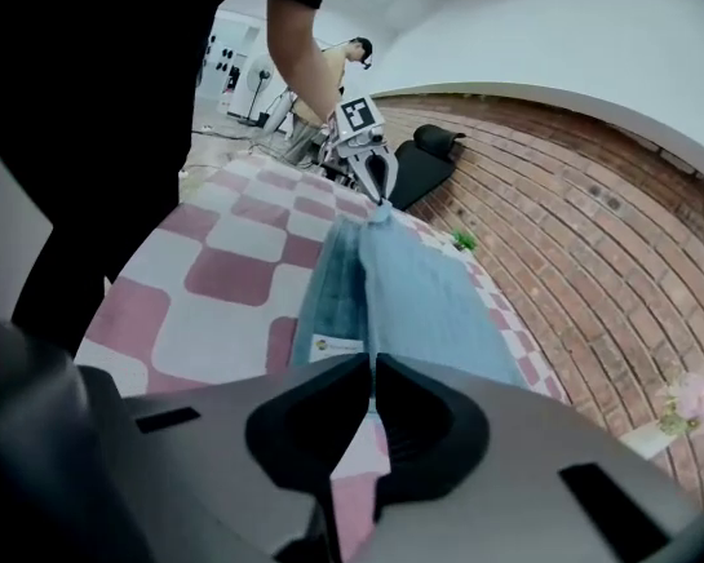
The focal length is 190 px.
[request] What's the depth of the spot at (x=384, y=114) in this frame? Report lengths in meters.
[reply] Approximately 1.843 meters.
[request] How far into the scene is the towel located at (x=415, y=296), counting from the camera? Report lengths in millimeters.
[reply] Approximately 311 millimeters.
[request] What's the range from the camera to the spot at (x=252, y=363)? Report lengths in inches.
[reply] Approximately 5.9 inches.
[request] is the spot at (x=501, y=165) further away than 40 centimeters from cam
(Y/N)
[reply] Y.
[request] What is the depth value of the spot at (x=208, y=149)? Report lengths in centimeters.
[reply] Approximately 182.2 centimeters.
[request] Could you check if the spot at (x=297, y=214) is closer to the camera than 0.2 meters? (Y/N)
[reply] N.
